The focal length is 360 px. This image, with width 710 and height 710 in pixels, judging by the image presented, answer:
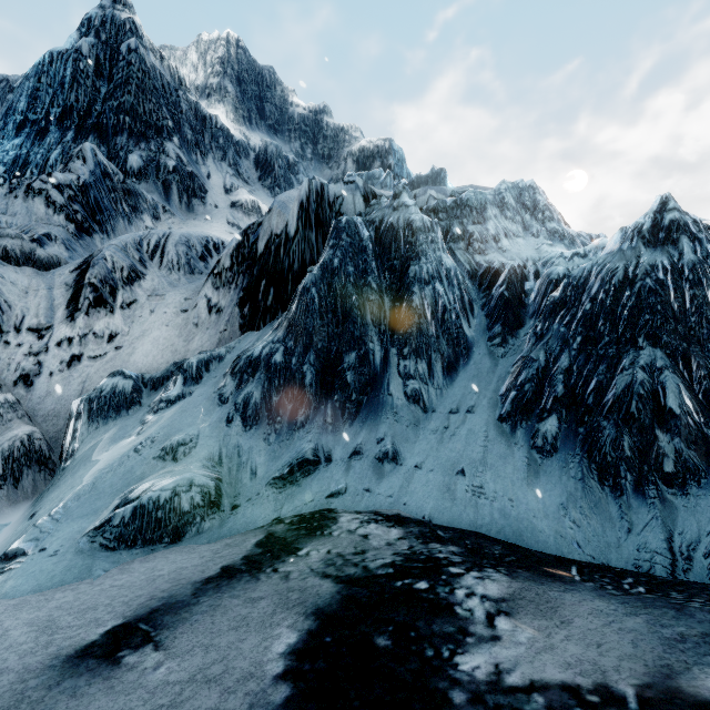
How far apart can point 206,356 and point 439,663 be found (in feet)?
16.0

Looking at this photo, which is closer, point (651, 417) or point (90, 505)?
point (651, 417)

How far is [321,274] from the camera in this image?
202 inches

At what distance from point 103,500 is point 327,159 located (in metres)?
31.7

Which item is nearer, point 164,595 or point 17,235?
point 164,595

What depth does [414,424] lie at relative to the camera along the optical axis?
12.9ft

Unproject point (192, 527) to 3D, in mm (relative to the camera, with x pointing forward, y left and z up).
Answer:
(3076, 1408, -1495)

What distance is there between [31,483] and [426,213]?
7.26 metres

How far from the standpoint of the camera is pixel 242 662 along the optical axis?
1.54 m

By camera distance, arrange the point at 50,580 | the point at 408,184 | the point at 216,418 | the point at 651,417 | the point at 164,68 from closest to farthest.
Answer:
the point at 50,580 → the point at 651,417 → the point at 216,418 → the point at 164,68 → the point at 408,184

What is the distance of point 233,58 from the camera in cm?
2884

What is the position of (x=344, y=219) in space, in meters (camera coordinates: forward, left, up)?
(5.61, 0.17, 2.15)

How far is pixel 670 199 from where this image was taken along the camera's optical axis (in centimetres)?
392

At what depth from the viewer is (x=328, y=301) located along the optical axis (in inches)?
195

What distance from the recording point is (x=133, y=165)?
14047 mm

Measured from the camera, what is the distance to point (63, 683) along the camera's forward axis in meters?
1.60

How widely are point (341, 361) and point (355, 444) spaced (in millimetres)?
1165

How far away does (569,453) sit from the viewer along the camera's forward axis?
3.07 metres

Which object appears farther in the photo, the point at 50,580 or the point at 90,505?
the point at 90,505

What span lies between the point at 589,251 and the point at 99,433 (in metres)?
7.13

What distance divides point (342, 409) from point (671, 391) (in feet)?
9.93

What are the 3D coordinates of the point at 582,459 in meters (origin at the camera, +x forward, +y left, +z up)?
(2.99, -1.92, -0.88)

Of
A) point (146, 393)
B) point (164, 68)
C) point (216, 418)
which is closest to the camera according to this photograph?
point (216, 418)
